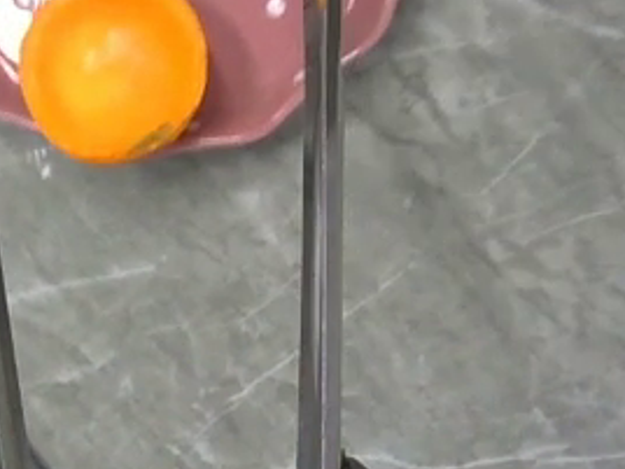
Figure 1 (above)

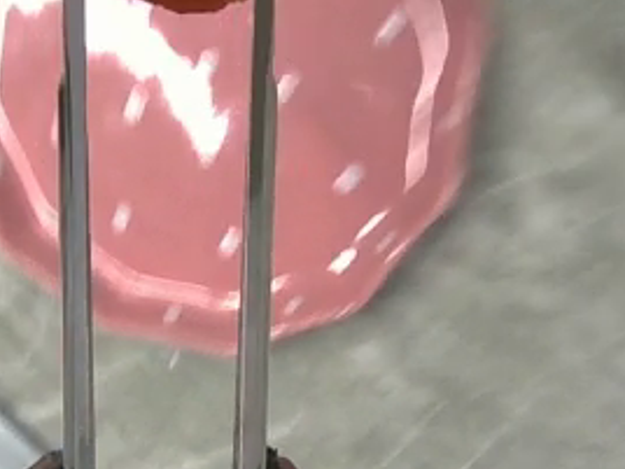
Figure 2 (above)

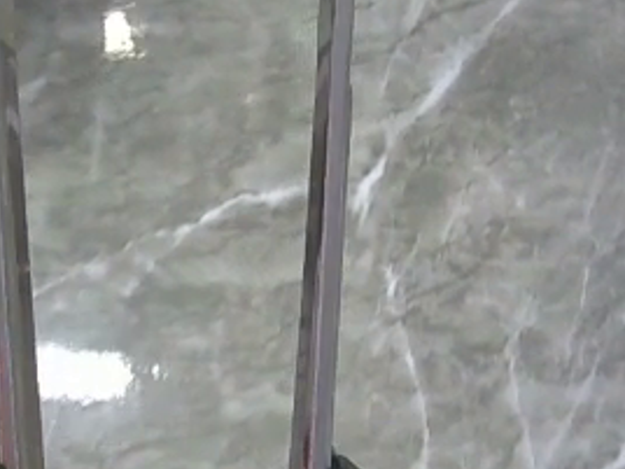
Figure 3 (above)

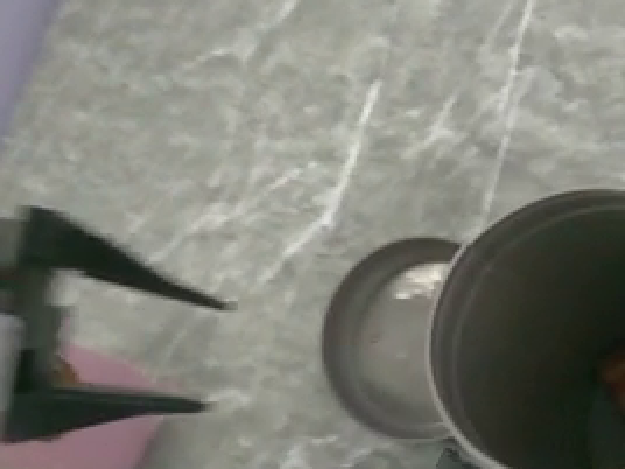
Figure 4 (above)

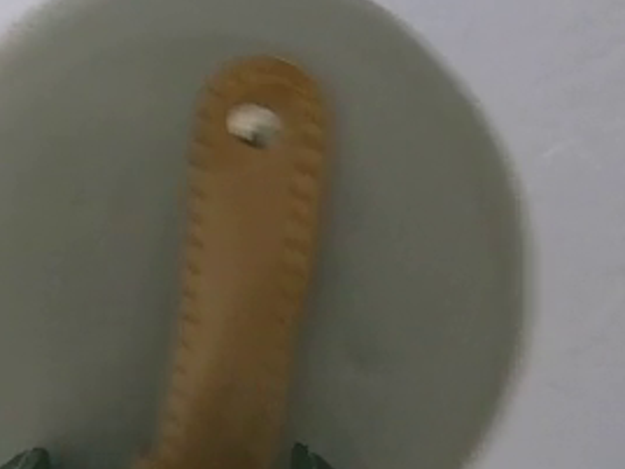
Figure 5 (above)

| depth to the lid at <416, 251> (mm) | 148 |
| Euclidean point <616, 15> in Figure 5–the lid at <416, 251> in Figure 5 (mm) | 569 |
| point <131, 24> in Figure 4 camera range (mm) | 852 |
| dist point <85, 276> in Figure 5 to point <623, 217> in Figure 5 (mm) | 612 |
